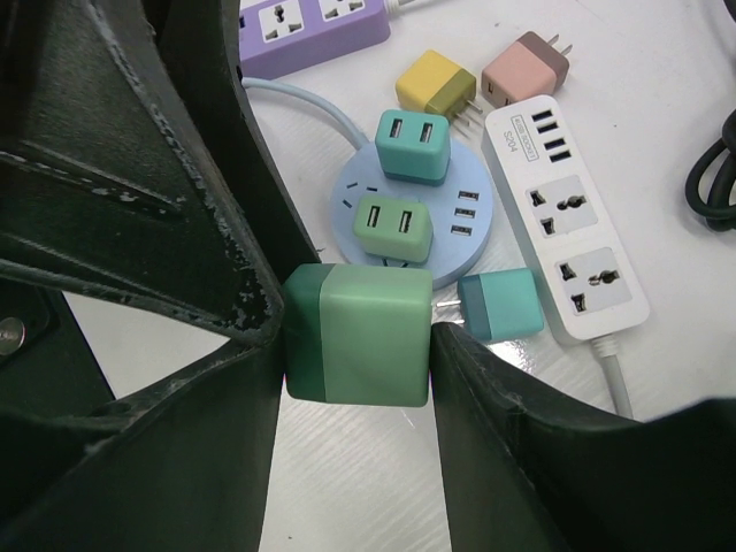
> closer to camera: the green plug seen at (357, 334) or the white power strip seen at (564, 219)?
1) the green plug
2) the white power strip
1
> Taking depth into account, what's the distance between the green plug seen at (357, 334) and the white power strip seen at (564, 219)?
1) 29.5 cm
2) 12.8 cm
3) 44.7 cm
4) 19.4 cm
4
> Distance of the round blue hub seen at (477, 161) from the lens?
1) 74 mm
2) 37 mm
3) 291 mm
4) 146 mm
3
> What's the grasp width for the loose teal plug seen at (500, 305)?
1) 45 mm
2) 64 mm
1
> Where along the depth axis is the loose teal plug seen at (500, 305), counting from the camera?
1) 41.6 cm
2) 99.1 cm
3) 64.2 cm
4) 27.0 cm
4
